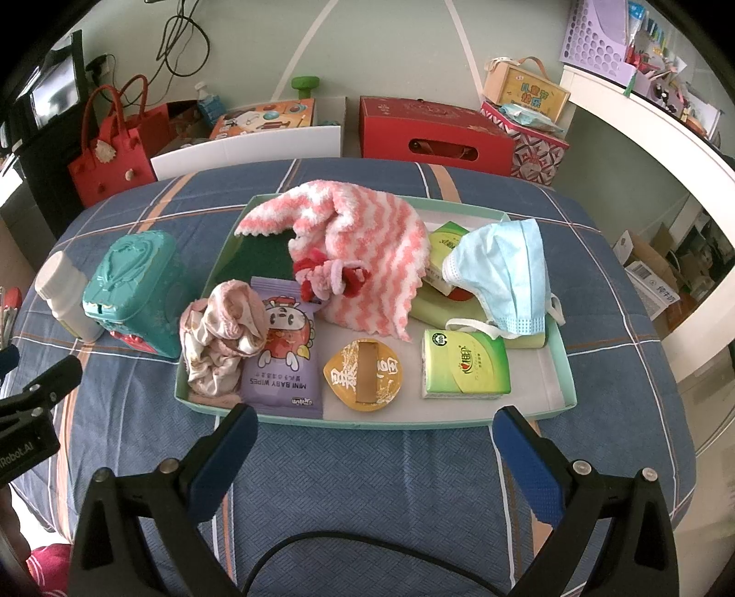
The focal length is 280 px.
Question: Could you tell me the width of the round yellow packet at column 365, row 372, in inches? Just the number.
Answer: 2.0

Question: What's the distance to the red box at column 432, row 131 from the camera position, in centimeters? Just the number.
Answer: 46.7

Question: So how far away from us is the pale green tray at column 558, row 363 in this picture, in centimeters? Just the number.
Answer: 20.0

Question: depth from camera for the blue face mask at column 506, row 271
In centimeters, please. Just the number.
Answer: 18.1

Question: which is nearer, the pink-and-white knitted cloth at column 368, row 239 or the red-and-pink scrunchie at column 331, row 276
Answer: red-and-pink scrunchie

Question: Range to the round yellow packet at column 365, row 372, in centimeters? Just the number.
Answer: 18.8

